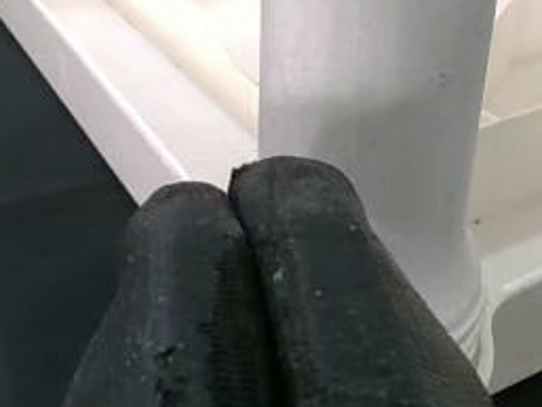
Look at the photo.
The image puts the spot at (467, 81) at a depth of 14.1 cm.
The distance from the camera to the spot at (150, 110) is 29.1 cm.
Seen from the camera, the spot at (62, 279) lies at a depth of 24.5 cm.
Of the spot at (186, 281) and the spot at (412, 53), the one sitting further away is the spot at (412, 53).
The image puts the spot at (528, 142) at a depth of 22.7 cm.
The spot at (346, 224) has a depth from the camera of 8.0 cm.
